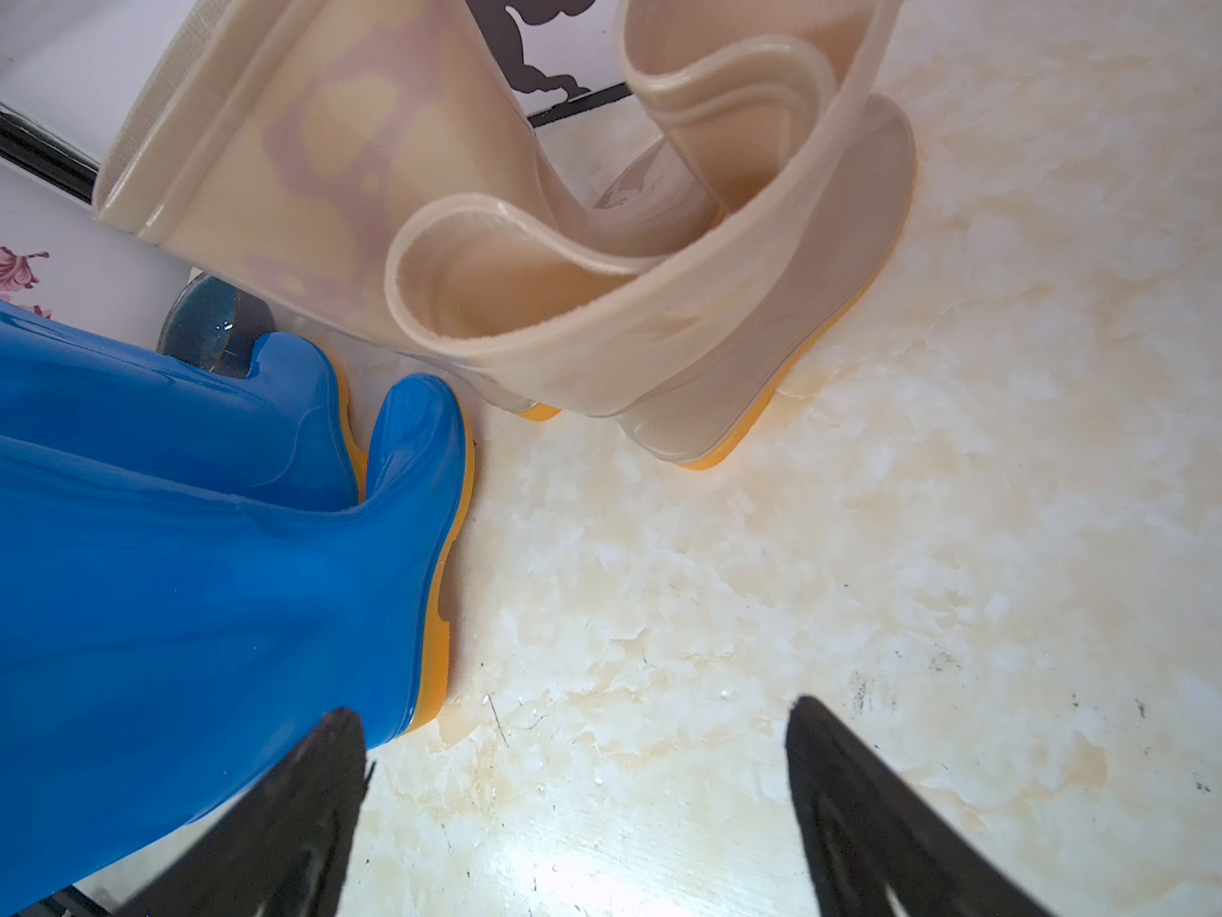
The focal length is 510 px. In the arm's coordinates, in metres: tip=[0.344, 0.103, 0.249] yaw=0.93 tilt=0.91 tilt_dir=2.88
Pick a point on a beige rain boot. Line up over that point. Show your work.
Beige rain boot: at (315, 116)
Going straight down, the gripper lands at: (756, 676)
Gap right in the picture: about -0.114 m
Gap up in the picture: about 0.200 m
Picture right, in the arm's axes = (cos(yaw), sin(yaw)) = (cos(0.93), sin(0.93)) = (0.598, 0.802)
Picture up, in the arm's axes = (-sin(yaw), cos(yaw)) = (-0.802, 0.598)
Move = gap right * picture right + gap up * picture up = -0.114 * (0.598, 0.802) + 0.200 * (-0.802, 0.598) = (-0.229, 0.028) m
New position = tip + move = (0.344, 0.103) + (-0.229, 0.028) = (0.115, 0.131) m
Distance to move = sqrt((-0.229)^2 + 0.028^2) = 0.231 m
Lined up already (within 0.02 m)? 0.231 >= 0.02, so no
